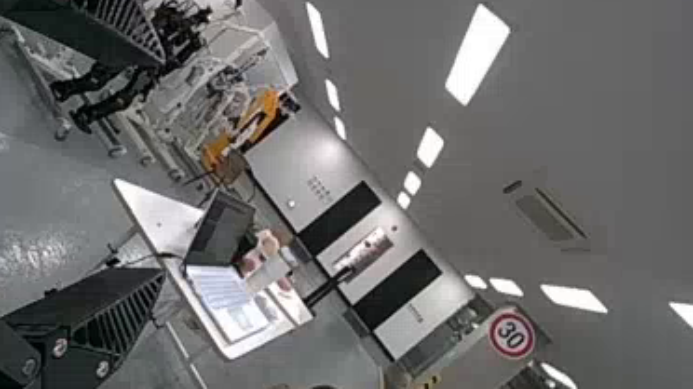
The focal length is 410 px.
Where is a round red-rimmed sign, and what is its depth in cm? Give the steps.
Position in the image: (511, 334)
Endpoints: (512, 313), (512, 358)
Size in the image = 358 − 313 = 45 px
Actual size ≈ 44.5 cm
Distance = focal length × actual size / size in the image = 410 × 44.5 / 45 = 405.4 cm
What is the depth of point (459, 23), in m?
3.057
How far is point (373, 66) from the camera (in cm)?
511.3
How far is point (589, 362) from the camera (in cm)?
571.8
